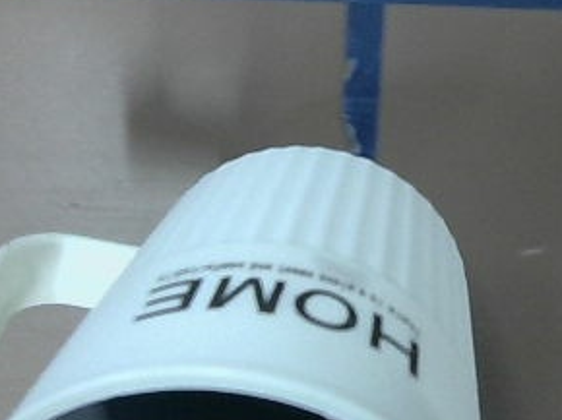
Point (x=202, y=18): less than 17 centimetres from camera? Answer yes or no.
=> No.
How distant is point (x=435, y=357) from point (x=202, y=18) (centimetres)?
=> Around 12.5 centimetres.
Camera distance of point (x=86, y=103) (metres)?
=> Around 0.249 metres.
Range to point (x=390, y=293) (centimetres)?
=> Around 15.2 centimetres.
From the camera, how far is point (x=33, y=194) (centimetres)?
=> Around 26.0 centimetres.
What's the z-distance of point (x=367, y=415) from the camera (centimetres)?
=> Around 12.6 centimetres.
